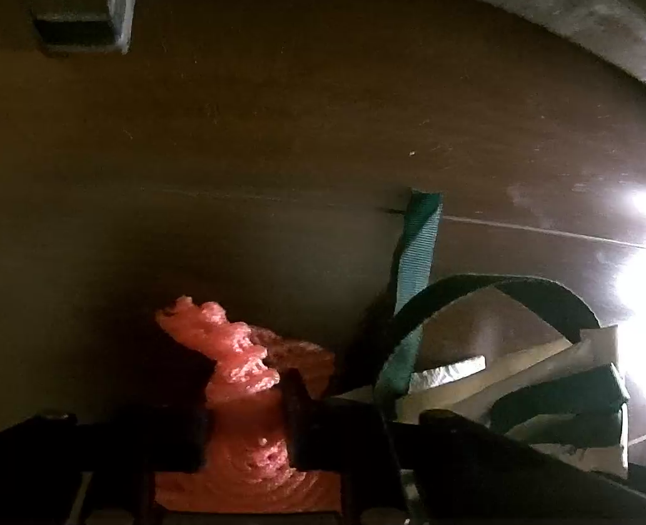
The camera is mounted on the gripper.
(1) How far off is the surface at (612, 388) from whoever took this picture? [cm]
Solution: 15.0cm
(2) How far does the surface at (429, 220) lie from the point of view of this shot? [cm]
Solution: 19.3cm
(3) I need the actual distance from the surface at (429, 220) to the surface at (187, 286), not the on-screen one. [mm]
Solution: 102mm
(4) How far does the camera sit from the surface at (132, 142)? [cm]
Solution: 15.7cm
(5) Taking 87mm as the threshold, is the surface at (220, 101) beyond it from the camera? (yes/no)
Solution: yes
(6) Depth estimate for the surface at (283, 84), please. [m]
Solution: 0.174m
